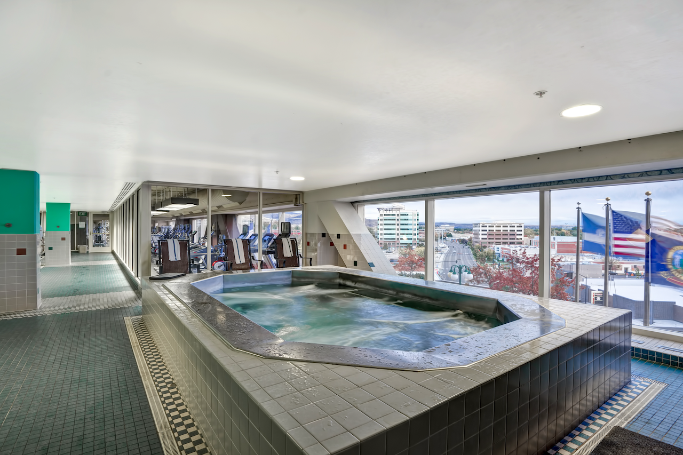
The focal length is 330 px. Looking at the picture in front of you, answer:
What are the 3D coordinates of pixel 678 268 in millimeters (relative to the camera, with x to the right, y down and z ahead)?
(3474, 418, 3428)

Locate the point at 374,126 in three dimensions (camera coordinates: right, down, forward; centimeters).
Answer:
(28, -84, 277)

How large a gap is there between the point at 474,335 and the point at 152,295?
10.2ft

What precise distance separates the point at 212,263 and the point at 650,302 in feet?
23.6

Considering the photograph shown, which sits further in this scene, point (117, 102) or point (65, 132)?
point (65, 132)

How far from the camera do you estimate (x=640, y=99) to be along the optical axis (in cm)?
208

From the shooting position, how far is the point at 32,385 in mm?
2330

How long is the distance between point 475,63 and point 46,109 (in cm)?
274

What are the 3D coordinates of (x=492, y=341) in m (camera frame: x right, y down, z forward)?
(0.80, 0.60, 1.75)

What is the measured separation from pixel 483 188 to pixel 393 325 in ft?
9.53

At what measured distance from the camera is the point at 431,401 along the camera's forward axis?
114 cm

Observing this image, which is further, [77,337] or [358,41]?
[77,337]

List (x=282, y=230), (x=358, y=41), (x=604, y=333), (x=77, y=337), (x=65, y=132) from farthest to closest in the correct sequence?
(x=282, y=230) > (x=77, y=337) > (x=65, y=132) > (x=604, y=333) > (x=358, y=41)

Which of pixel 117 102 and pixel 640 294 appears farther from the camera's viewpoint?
pixel 640 294

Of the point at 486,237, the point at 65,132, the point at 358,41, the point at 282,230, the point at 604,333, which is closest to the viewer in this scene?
the point at 358,41

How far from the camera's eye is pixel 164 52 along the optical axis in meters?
1.55

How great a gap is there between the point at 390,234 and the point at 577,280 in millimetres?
3583

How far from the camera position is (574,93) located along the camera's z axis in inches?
78.8

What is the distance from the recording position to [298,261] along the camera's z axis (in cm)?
670

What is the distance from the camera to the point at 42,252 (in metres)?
13.6

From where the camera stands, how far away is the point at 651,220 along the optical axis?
3.59 meters

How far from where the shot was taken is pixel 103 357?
2881 millimetres

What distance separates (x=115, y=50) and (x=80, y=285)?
6.89 metres
